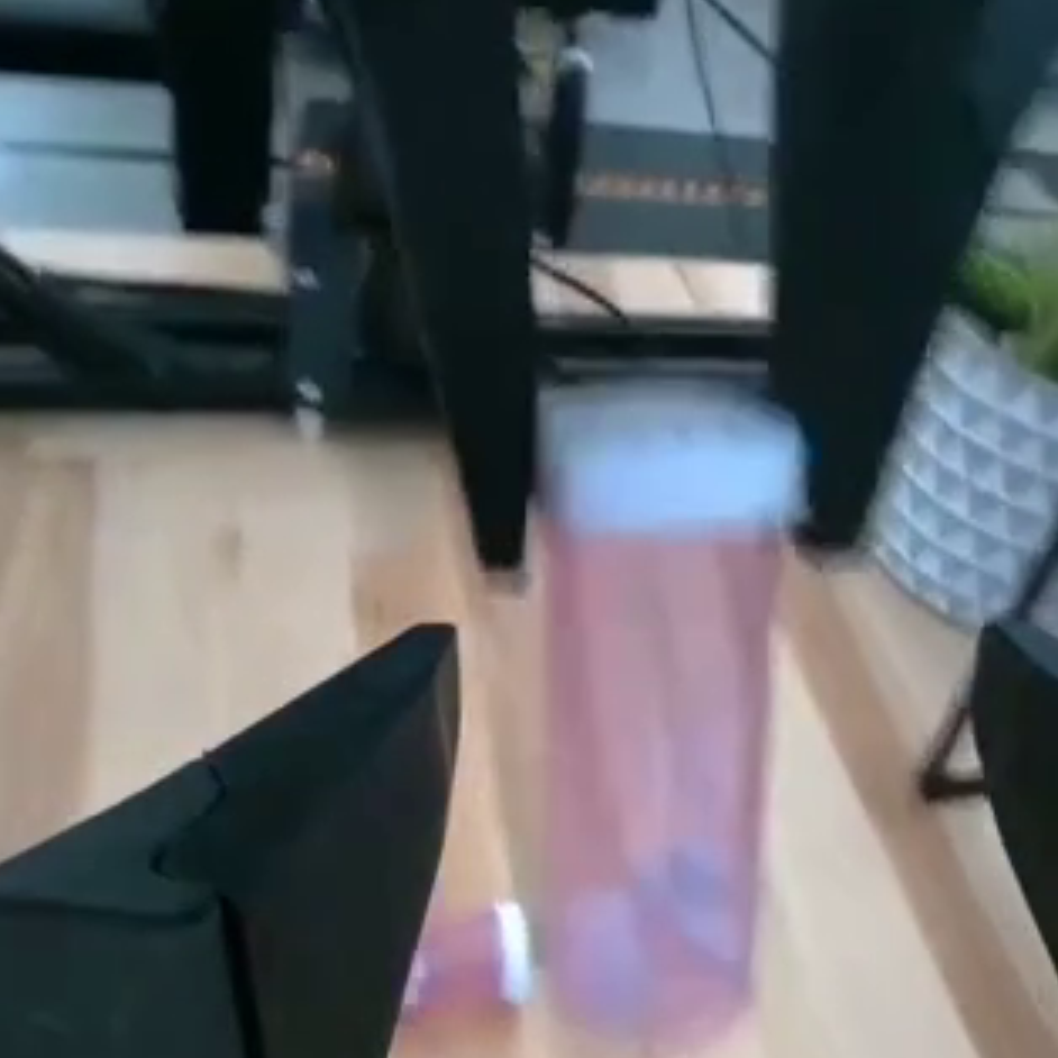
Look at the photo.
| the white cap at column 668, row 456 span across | 0.9 inches |
